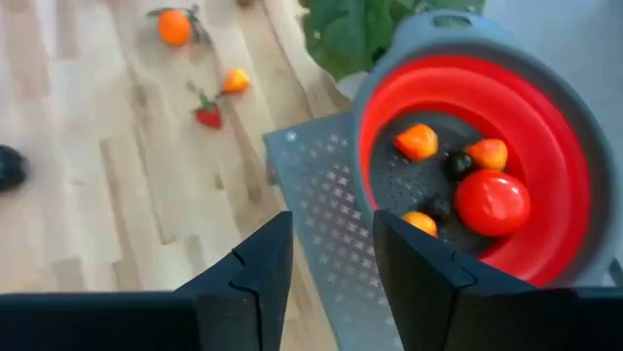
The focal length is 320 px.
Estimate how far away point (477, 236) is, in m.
0.259
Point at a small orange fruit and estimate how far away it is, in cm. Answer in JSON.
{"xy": [416, 141], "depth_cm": 26.8}
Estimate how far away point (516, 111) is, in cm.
26.7
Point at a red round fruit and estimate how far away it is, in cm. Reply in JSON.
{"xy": [492, 198], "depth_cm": 24.5}
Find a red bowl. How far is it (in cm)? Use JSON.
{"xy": [459, 86], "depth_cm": 27.0}
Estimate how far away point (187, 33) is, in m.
0.436
